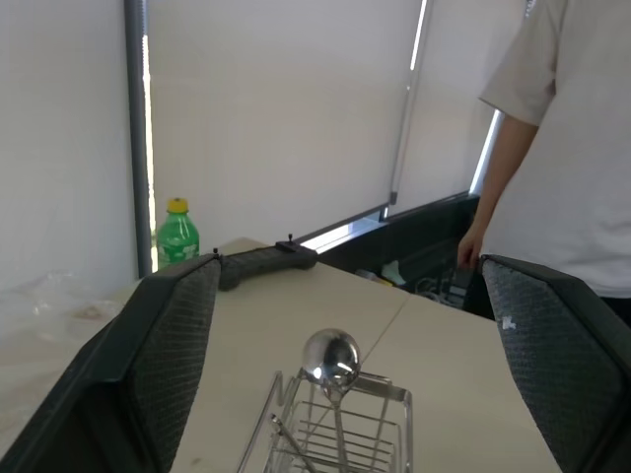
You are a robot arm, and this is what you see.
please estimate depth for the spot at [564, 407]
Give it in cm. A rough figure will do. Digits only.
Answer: 7
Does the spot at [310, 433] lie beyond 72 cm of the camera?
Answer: No.
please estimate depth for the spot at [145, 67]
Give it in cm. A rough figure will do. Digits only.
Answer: 83
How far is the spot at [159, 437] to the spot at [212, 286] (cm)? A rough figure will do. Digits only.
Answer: 4
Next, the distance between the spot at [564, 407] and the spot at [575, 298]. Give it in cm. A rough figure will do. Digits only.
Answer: 2
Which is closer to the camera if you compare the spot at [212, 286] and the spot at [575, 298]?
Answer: spot at [575, 298]
